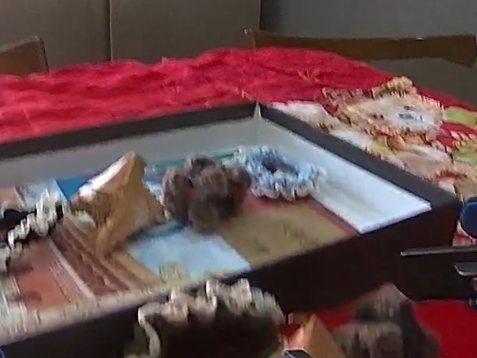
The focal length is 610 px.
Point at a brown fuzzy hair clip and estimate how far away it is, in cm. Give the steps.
Position in the image: (202, 193)
Opposite edges: (162, 184), (242, 205)
Apparent span = √((242 - 162)² + (205 - 184)²) = 83 px
Physical span ≈ 5.2 cm
Distance = focal length × physical span / apparent span = 610 × 5.2 / 83 = 38.2 cm
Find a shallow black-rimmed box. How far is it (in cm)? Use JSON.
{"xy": [348, 267], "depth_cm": 29.7}
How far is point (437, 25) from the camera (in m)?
1.196
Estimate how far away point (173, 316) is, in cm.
23.6
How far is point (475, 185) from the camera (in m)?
0.442
